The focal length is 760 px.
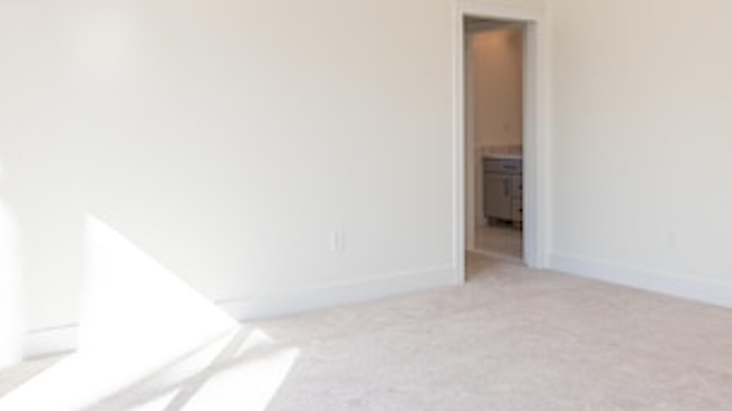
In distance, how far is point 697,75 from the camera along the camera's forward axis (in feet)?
16.1

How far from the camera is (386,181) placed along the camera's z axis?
5390 millimetres

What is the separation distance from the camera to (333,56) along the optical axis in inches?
199

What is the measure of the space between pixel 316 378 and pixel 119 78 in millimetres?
1990

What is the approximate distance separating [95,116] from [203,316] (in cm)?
131

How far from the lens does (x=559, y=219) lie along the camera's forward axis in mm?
6136

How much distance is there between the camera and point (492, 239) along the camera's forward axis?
7830 millimetres

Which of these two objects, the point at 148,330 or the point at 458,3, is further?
the point at 458,3

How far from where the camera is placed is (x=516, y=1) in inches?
230

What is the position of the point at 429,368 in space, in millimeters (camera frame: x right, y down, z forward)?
(334, 807, 3878)

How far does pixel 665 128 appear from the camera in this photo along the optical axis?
517 centimetres

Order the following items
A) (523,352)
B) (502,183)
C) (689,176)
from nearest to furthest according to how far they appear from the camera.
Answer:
(523,352) → (689,176) → (502,183)

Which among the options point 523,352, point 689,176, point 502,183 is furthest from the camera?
point 502,183

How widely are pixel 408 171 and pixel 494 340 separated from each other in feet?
5.22

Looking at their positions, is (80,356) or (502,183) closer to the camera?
(80,356)

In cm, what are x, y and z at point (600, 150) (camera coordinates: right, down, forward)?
(183, -43, 571)

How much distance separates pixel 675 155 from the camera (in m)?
5.13

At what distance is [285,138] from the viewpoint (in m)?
4.94

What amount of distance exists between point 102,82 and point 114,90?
72 millimetres

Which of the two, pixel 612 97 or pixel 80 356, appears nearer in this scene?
pixel 80 356

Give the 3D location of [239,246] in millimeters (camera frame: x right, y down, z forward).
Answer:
(-750, 234, 4831)

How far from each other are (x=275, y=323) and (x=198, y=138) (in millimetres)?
1216

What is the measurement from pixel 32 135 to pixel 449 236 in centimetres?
287
